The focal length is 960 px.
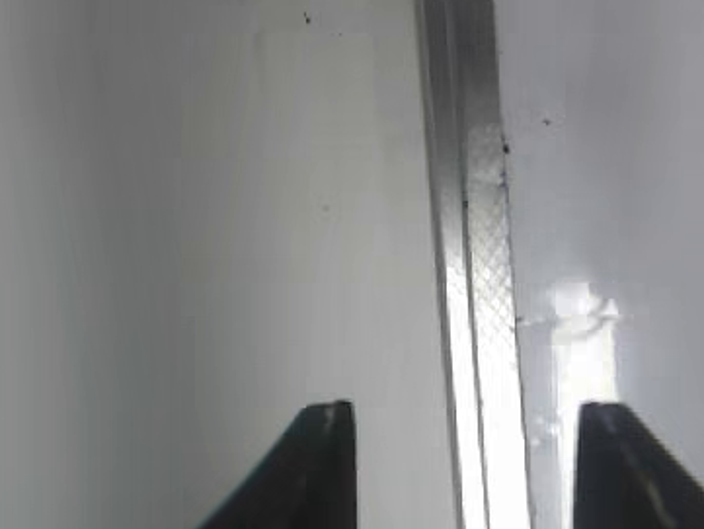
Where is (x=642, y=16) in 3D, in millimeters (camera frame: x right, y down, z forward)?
(72, -61, 230)

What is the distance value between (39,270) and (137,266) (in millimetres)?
25

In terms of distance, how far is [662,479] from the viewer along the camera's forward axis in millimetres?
95

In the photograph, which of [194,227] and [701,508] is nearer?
[701,508]

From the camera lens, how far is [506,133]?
0.238m

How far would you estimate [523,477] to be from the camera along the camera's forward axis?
0.252 meters

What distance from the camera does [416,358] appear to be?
253 millimetres

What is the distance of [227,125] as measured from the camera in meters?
0.247

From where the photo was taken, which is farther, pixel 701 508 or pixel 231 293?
pixel 231 293

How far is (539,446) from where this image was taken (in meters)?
0.252

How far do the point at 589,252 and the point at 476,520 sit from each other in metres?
0.077

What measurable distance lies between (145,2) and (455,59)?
0.079m

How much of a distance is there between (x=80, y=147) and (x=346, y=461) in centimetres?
16.4

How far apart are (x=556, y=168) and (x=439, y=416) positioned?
0.072m

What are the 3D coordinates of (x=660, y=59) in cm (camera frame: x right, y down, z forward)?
(7.6, -5.1, 23.1)

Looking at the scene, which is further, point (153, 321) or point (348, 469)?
point (153, 321)

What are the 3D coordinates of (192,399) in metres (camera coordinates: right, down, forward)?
(-0.042, 0.035, 0.261)

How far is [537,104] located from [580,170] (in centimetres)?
2.0

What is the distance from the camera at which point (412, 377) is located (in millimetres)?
254

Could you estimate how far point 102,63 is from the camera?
0.247 m

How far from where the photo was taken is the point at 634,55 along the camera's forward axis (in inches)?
9.13
